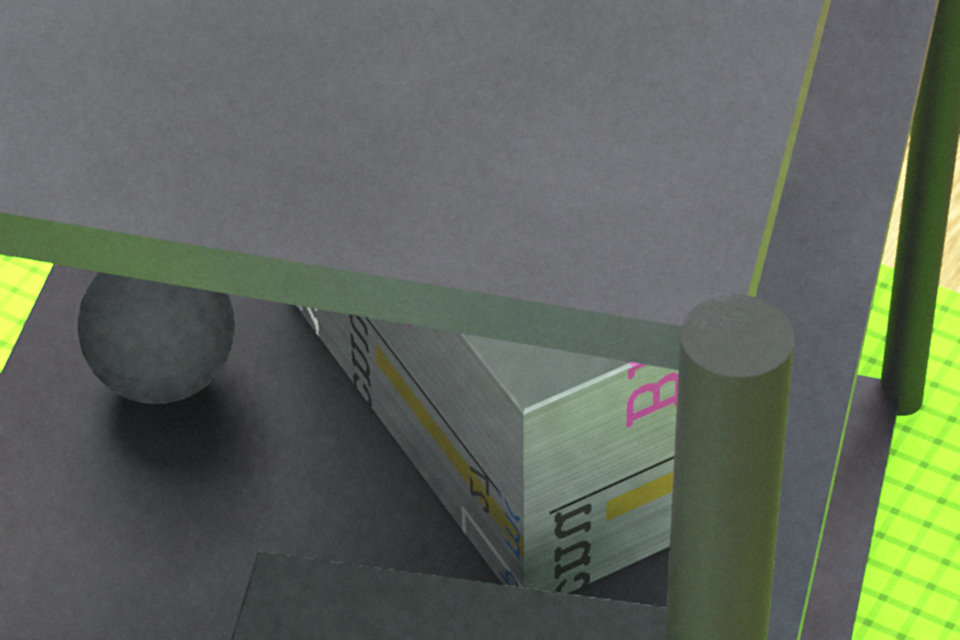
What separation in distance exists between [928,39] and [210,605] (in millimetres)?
285

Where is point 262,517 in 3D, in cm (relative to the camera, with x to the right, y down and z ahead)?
(-5.4, 4.9, 75.6)

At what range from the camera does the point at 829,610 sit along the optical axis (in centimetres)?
105.7

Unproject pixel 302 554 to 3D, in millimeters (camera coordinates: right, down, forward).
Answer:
(-44, 58, 748)

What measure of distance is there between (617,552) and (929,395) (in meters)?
0.425

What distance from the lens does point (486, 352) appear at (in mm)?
694

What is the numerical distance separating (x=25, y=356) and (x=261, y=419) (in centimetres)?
6.7

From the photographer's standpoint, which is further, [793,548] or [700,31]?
[793,548]

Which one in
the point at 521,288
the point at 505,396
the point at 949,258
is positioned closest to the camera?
the point at 521,288

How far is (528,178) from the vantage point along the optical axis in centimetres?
47.0

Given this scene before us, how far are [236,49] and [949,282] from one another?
1709mm

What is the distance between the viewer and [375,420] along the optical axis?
30.64 inches

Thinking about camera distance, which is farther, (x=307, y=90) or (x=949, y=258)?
(x=949, y=258)

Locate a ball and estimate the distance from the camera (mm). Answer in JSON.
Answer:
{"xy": [154, 337], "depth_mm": 755}

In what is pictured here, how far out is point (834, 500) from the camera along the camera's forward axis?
1.092 m

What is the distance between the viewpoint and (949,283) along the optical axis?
84.99 inches

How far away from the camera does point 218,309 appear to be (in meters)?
0.765

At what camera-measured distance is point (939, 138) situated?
1.030m
